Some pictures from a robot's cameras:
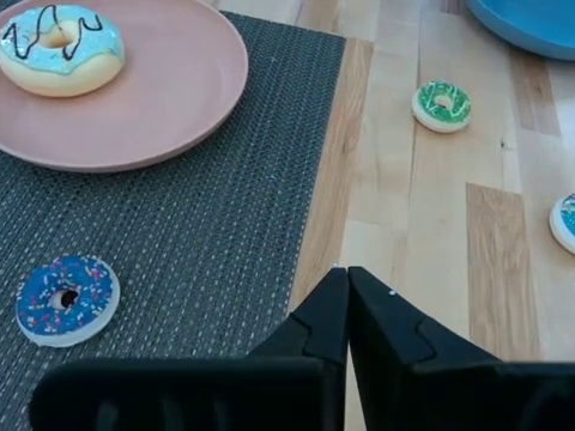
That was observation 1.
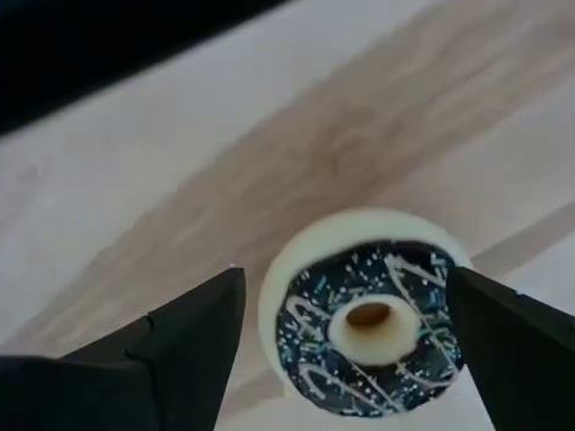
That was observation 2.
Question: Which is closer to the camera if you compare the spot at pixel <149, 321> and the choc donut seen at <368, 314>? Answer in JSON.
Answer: {"result": "spot at pixel <149, 321>"}

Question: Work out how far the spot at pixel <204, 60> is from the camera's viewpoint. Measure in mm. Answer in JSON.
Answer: {"result_mm": 131}

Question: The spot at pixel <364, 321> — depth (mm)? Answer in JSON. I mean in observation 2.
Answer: {"result_mm": 140}

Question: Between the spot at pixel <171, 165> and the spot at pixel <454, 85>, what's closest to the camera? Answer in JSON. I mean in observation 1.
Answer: {"result": "spot at pixel <171, 165>"}

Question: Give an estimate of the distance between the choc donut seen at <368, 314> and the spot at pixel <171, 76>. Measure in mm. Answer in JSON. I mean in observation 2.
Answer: {"result_mm": 108}

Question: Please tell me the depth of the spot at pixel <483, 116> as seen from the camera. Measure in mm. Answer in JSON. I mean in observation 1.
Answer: {"result_mm": 329}

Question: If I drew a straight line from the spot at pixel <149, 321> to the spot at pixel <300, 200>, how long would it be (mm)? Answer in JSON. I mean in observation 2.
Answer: {"result_mm": 83}

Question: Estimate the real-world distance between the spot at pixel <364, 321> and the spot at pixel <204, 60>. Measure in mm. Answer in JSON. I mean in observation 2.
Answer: {"result_mm": 106}

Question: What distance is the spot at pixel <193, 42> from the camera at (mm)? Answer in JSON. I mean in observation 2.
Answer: {"result_mm": 129}

